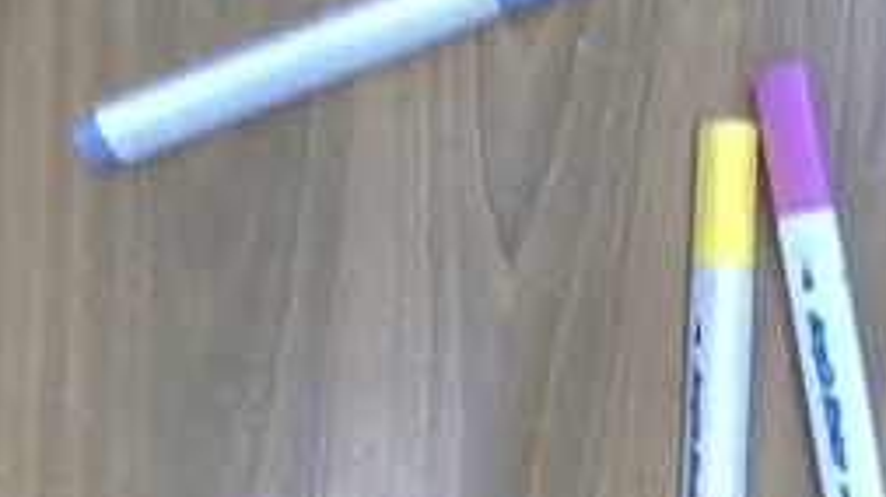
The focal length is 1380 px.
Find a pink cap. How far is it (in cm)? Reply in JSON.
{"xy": [779, 92], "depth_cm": 27.7}
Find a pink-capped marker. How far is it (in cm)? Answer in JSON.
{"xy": [817, 285], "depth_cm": 27.7}
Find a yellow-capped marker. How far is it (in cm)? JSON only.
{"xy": [726, 222], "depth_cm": 27.9}
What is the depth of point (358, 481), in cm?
29.4
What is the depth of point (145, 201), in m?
0.294
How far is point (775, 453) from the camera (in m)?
0.289
